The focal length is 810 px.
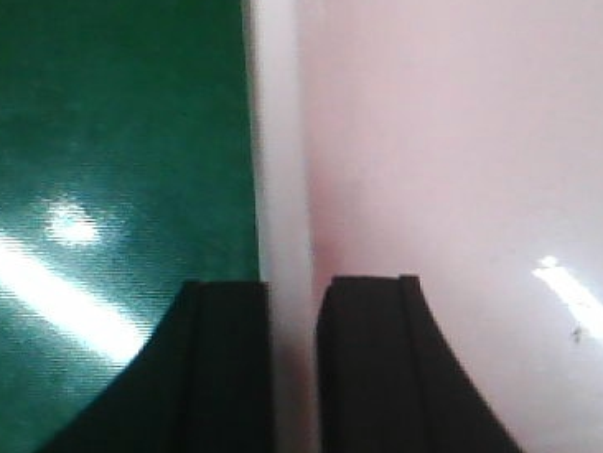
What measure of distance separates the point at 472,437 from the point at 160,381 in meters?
0.032

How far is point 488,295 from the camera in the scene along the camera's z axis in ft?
0.741

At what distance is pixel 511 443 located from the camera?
8.1cm

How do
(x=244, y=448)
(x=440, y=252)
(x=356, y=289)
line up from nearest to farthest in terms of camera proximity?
(x=244, y=448), (x=356, y=289), (x=440, y=252)

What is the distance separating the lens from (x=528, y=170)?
23.0 centimetres

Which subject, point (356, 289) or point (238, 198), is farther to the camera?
point (238, 198)

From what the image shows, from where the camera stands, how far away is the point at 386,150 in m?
0.228

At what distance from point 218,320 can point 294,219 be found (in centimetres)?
11.6

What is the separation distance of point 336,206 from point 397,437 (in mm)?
145

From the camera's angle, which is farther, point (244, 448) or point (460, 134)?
point (460, 134)

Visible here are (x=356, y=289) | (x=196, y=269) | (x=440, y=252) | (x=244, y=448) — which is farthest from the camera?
(x=196, y=269)

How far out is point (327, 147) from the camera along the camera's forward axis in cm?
22.6

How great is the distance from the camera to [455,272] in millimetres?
225

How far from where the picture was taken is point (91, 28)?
0.294 metres

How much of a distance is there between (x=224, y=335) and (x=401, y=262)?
0.132 metres

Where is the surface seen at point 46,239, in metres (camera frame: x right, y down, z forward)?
(-0.089, 0.004, 0.287)

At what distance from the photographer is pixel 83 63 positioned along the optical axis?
0.963 feet

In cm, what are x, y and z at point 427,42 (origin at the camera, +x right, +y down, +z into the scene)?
(3.6, -5.2, 22.7)

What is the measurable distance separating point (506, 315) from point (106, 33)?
17.2cm

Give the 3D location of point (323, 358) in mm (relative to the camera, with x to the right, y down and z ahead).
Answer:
(3, 15, 97)

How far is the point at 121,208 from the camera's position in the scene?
290 millimetres

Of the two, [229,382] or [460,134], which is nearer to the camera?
[229,382]
